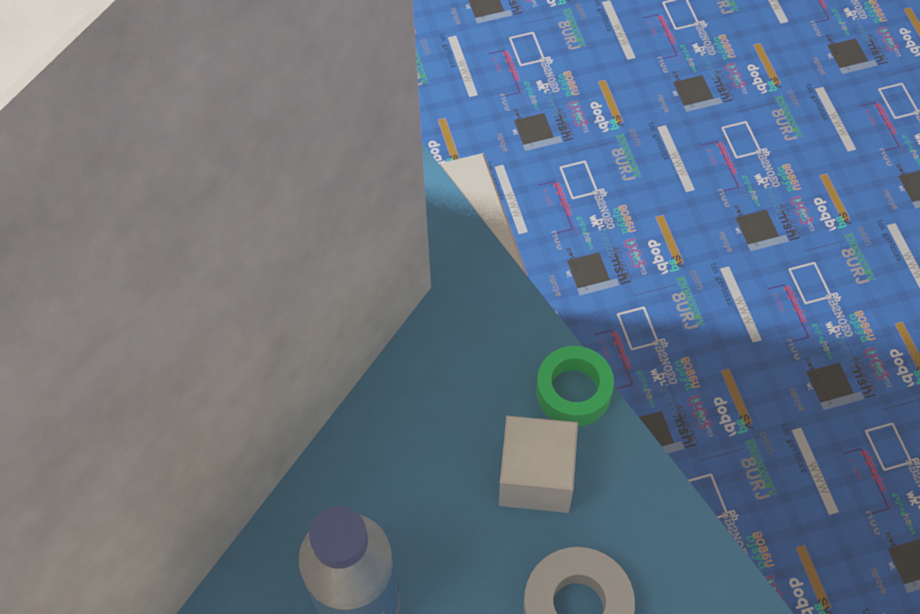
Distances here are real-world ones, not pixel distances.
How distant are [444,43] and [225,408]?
4.568 feet

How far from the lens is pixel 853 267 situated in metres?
1.787

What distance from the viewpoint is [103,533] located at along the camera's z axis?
629 mm

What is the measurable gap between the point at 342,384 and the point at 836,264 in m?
1.148

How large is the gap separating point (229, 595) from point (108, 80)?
1.394ft

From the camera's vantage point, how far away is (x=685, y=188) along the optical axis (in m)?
1.853

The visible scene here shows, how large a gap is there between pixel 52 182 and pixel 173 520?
29.9 cm

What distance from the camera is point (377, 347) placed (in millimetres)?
849

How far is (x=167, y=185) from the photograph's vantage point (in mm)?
515

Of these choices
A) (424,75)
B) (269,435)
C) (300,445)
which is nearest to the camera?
(269,435)

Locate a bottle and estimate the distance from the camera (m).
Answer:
[348,565], 0.660 m

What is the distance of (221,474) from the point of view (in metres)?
0.724

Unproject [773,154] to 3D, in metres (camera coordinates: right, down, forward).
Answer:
(0.468, -0.229, 1.880)

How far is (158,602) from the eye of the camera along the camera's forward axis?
741mm

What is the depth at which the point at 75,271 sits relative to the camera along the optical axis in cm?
48.9

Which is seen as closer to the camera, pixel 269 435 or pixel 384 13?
pixel 384 13

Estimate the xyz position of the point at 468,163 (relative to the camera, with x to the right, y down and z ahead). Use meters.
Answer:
(0.007, -0.107, 0.933)

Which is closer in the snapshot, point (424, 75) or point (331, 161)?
point (331, 161)
